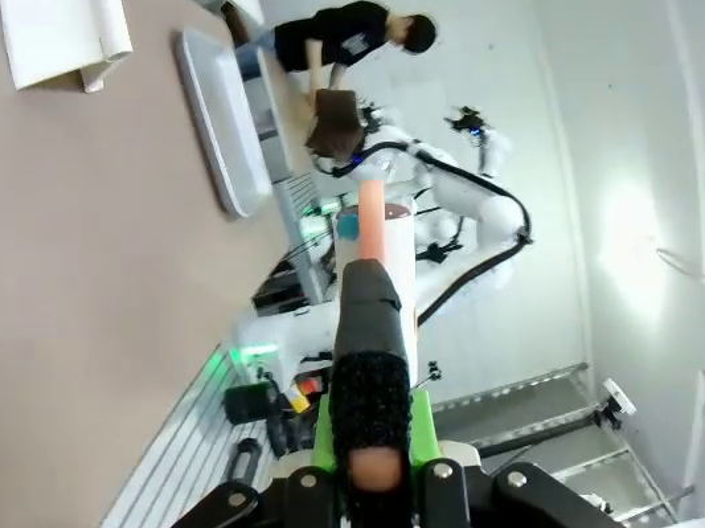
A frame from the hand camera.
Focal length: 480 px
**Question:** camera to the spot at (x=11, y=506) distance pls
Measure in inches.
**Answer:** 8.9

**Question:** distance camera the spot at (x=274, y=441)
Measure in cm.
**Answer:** 107.2

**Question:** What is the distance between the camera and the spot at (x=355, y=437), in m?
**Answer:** 0.109

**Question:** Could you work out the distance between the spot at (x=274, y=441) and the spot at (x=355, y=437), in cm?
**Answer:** 105.1

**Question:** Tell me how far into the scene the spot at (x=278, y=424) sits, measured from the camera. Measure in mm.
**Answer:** 1094

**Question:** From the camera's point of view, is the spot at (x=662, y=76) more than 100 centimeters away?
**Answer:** Yes

